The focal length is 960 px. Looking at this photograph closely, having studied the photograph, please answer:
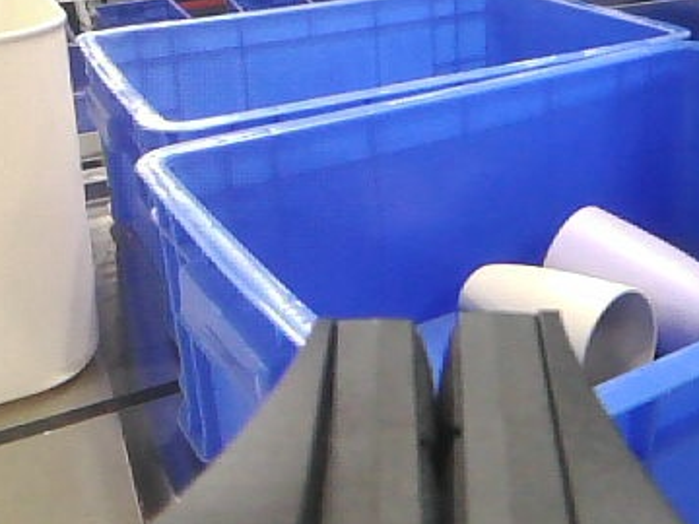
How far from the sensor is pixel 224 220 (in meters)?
0.549

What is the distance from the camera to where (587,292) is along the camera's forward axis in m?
0.537

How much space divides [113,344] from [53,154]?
0.162m

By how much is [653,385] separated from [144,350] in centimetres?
43.2

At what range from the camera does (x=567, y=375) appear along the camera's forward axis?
0.104 meters

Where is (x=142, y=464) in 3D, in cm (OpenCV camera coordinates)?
(-11.3, 11.0, 56.3)

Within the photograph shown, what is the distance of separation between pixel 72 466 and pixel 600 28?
0.538 m

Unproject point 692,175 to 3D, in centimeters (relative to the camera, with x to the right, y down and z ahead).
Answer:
(25.6, -6.3, 69.7)

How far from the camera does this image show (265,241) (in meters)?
0.565

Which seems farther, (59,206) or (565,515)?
(59,206)

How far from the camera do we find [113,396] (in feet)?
2.053

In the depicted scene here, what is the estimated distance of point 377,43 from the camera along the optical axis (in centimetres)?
93.2

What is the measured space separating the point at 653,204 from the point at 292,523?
0.674m

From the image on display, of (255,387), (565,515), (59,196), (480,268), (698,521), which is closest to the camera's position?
(565,515)

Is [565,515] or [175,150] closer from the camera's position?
[565,515]

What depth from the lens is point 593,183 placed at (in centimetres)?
67.3

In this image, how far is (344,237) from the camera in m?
0.590

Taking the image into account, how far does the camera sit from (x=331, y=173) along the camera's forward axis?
22.44 inches

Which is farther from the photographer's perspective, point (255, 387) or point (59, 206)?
point (59, 206)

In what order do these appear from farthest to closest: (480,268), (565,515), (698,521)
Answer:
(480,268), (698,521), (565,515)

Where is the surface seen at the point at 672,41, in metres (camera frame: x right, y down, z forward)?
(0.238, -0.161, 0.677)

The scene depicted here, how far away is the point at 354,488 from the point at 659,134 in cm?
64.9

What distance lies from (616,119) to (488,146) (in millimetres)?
112
